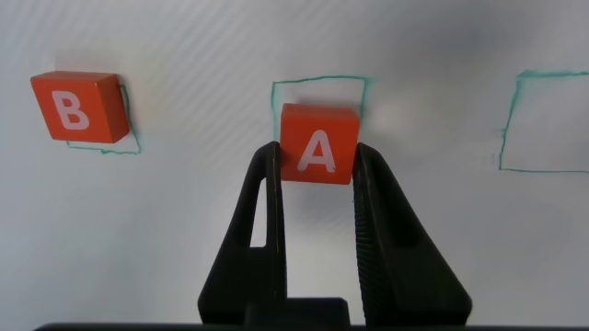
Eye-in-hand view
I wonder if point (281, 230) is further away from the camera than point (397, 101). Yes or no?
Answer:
No.
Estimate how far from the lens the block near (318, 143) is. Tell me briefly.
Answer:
Estimated at 4.7 inches.
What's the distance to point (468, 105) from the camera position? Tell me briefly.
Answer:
Around 5.3 inches.
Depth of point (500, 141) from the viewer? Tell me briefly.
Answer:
Estimated at 5.6 inches.
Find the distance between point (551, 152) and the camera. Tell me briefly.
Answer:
Maybe 5.6 inches.
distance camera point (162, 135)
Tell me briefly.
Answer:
Roughly 5.9 inches.
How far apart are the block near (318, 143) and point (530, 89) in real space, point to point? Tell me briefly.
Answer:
Around 3.8 inches, point to point.
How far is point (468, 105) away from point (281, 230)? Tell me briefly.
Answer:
4.1 inches or so.
